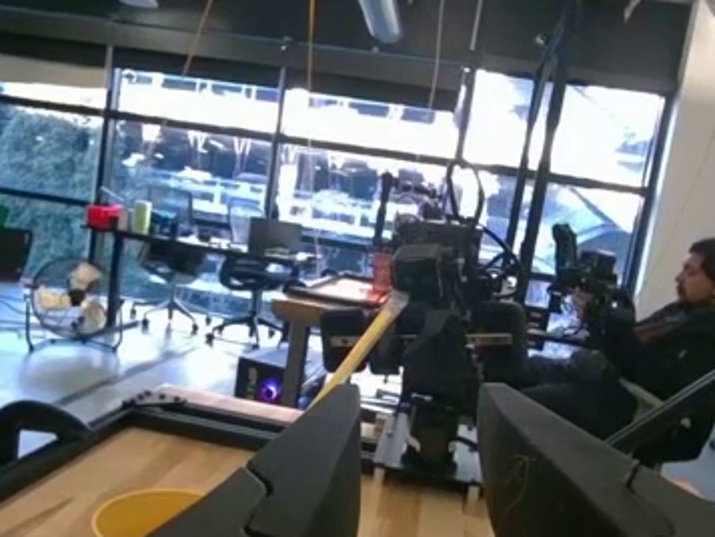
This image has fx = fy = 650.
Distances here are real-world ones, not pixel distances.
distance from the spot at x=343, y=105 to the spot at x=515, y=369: 4.13 meters
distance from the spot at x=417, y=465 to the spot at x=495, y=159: 3.86 meters
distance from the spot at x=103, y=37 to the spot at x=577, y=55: 3.24 meters
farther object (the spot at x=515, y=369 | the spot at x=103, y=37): The spot at x=103, y=37
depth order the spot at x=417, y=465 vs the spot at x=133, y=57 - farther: The spot at x=133, y=57
